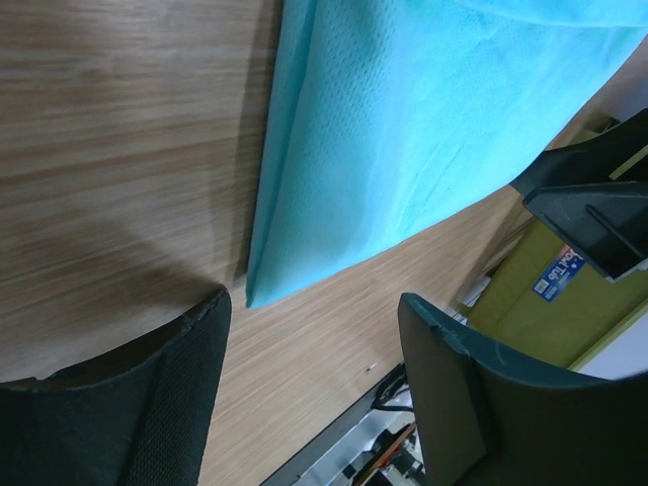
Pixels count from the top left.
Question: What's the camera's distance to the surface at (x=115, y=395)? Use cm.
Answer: 6.2 centimetres

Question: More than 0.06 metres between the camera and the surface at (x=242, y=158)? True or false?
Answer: true

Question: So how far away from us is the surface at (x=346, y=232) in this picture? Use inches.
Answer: 5.8 inches

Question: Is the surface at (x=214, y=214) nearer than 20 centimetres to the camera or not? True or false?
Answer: true

